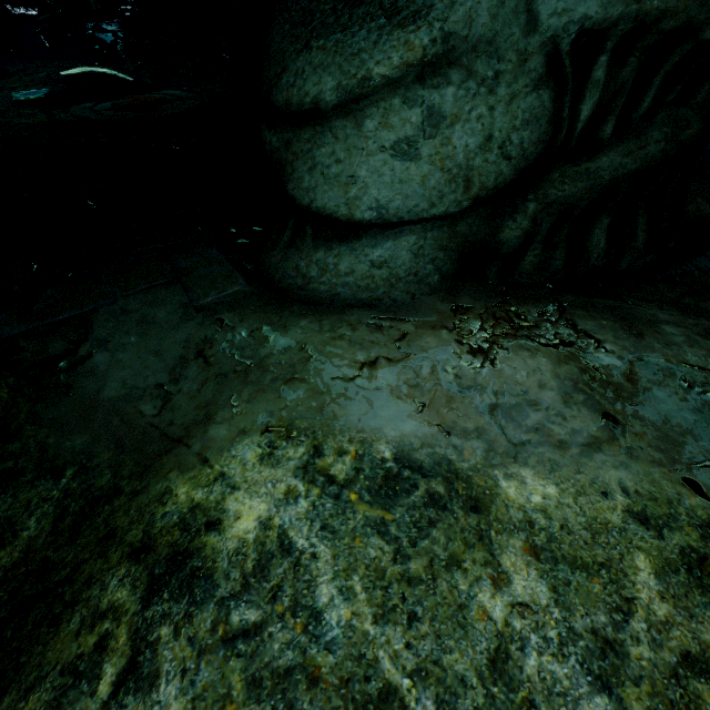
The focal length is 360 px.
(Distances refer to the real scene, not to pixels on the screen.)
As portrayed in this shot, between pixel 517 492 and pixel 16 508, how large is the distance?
11.1 feet

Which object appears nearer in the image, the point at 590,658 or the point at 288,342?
the point at 590,658

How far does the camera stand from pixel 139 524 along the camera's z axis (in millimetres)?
2211

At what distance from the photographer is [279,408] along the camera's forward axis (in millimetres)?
2637

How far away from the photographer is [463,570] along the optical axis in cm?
189

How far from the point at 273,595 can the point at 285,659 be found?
268mm

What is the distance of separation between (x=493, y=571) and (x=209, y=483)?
5.78ft

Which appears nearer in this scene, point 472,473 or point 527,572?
point 527,572

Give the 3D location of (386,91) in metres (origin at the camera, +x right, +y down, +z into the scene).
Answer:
(0.24, -2.00, 2.70)

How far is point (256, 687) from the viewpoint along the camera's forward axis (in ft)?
5.24

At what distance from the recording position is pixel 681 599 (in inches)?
71.2

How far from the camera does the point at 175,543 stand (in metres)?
2.06

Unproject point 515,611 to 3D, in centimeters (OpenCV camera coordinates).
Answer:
(80, 128, 177)

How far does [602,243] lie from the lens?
3.66 m

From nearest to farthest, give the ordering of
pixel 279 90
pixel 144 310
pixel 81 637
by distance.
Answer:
pixel 81 637
pixel 279 90
pixel 144 310

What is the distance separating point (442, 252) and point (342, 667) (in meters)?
3.14

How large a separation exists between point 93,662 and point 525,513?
237 cm

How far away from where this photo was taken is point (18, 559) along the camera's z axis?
2.29 m

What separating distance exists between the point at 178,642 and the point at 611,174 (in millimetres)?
4731

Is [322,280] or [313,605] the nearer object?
[313,605]

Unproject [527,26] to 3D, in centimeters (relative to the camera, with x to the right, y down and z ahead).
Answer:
(125, -237, 256)

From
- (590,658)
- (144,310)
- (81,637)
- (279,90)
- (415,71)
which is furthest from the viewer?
(144,310)

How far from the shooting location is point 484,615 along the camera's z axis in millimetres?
1762
